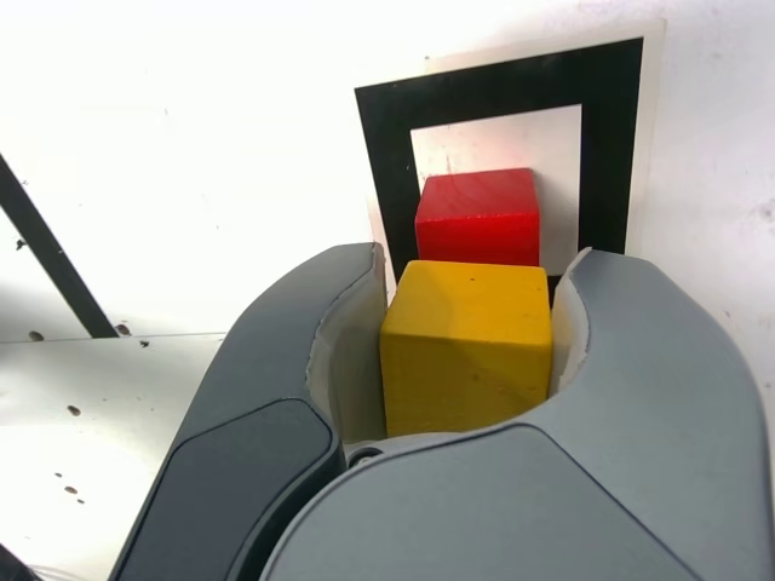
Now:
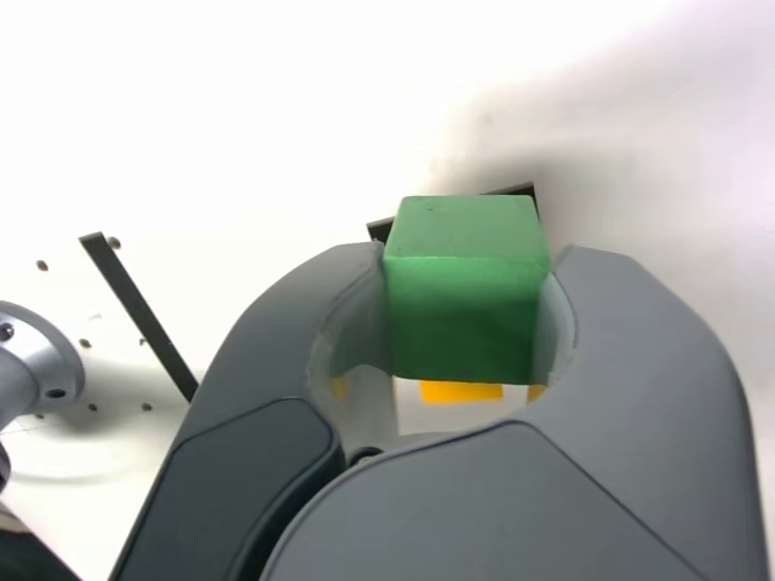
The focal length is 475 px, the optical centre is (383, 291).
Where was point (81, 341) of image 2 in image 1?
out of view
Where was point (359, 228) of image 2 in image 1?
[341, 99]
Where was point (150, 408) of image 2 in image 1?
[42, 339]
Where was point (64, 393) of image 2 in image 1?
out of view
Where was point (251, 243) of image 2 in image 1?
[173, 109]
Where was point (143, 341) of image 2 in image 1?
[25, 247]
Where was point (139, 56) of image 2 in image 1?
out of view
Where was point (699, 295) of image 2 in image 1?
out of view
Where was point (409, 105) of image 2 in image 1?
out of view
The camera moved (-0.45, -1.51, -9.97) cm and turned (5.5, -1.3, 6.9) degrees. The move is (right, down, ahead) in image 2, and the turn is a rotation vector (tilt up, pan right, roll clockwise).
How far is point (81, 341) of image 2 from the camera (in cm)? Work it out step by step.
In image 1: out of view, so can't triangulate
Estimated depth ≈ 35.9 cm
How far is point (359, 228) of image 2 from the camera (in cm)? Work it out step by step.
In image 1: (341, 99)
Lens distortion: small
Corrected for the turn = (341, 99) rotated by (-5.5, 1.3, -6.9) degrees = (334, 156)
Shift in y = 156 - 228 = -72 px
Pixels from centre = 156 - 291 = -135 px
Depth = (focal length × move down - pixels from centre × move ahead) / shift = (475 × (-1.51) - (-135) × (-9.97)) / (-72) = (-717.25 - 1345.95) / (-72) = -2063.2 / (-72) = 28.7 cm
